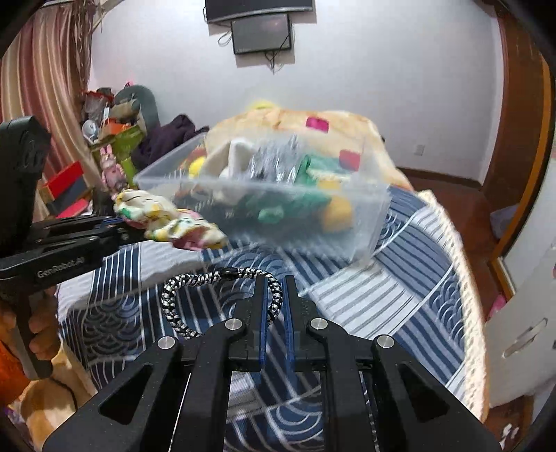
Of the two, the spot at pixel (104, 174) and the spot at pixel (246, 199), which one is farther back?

The spot at pixel (104, 174), it's more distant.

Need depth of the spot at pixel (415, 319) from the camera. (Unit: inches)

Its depth is about 5.4 inches.

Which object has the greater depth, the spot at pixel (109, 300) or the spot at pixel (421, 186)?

The more distant is the spot at pixel (421, 186).

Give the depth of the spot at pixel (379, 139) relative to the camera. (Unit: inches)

About 27.3 inches.

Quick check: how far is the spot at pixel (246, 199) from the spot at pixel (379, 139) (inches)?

Around 29.4 inches, point to point.

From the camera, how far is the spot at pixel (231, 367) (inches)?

The spot at pixel (231, 367) sits about 2.5 inches away.

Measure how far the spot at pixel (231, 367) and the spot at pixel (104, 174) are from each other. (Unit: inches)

About 49.3 inches, straight-line.

